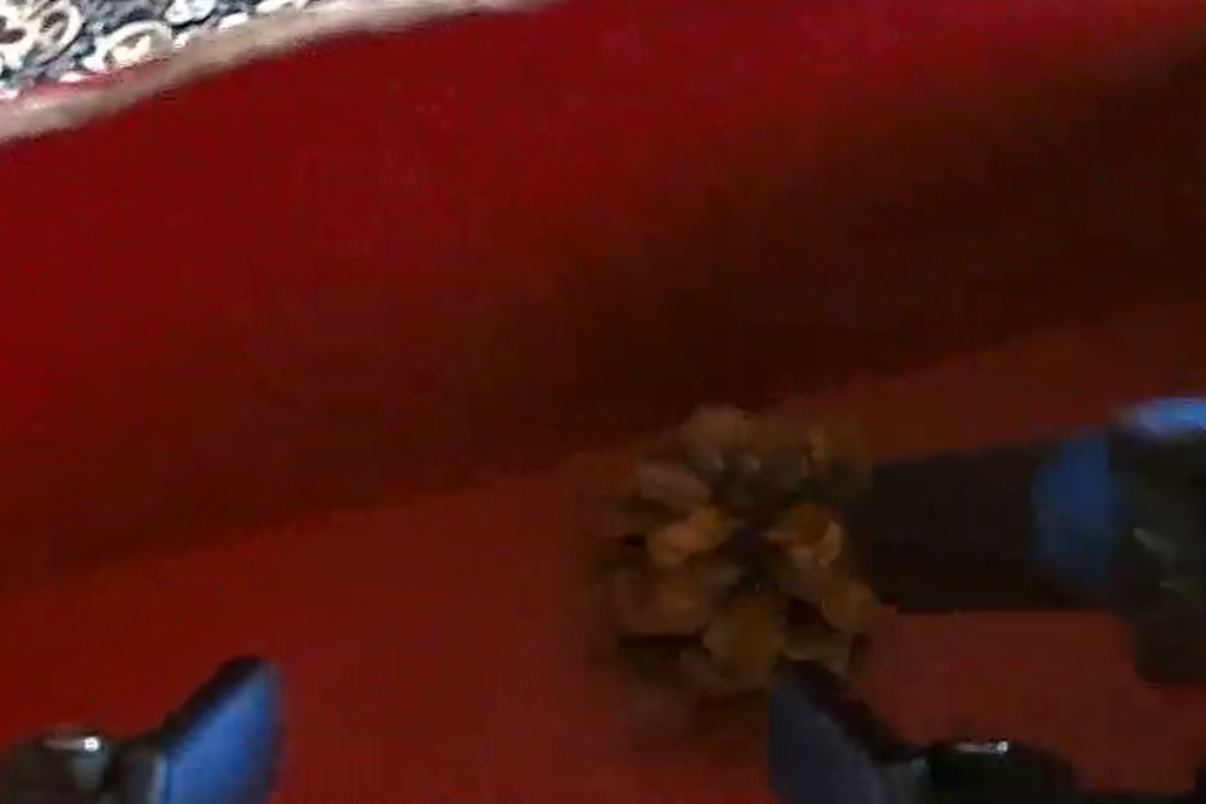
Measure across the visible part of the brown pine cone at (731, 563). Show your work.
True size ≈ 4.8 cm
Endpoints: (712, 408), (748, 699)
Size in the image = √((748 - 712)² + (699 - 408)²) = 293 px
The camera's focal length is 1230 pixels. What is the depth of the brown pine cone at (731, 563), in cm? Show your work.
Distance from the camera = focal length × true size / size in the image = 1230 × 4.8 / 293 = 20.2 cm
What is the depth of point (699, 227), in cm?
15.7
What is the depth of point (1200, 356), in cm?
21.9
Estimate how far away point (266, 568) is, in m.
0.211
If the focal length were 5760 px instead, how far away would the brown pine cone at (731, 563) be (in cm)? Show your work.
Distance from the camera = focal length × true size / size in the image = 5760 × 4.8 / 293 = 94.4 cm
